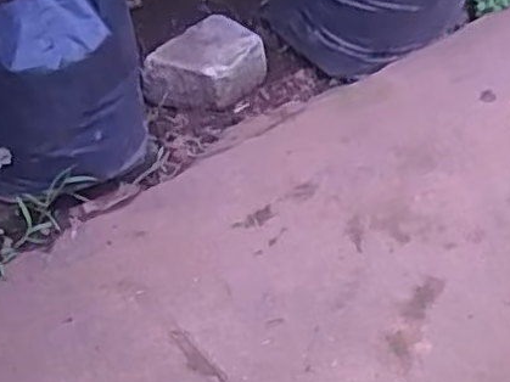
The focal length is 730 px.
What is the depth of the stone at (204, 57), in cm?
96.0
